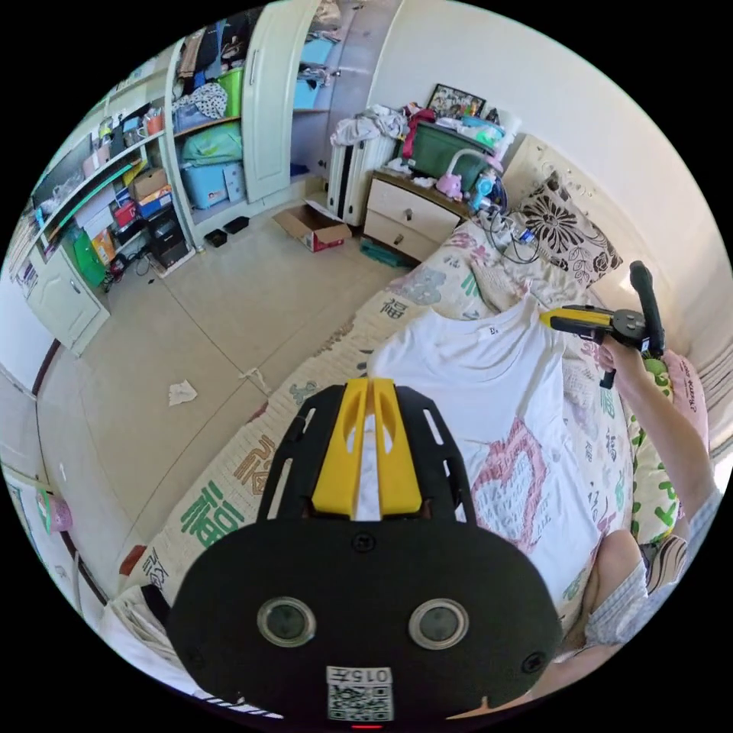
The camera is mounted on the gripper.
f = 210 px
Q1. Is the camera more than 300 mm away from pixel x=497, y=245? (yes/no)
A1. Yes.

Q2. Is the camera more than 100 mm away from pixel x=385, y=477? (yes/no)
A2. No.

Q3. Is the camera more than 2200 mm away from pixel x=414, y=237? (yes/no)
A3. No.

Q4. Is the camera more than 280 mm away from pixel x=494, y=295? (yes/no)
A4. Yes.

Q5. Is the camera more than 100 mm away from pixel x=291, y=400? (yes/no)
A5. Yes.

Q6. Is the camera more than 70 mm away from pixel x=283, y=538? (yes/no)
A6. No.

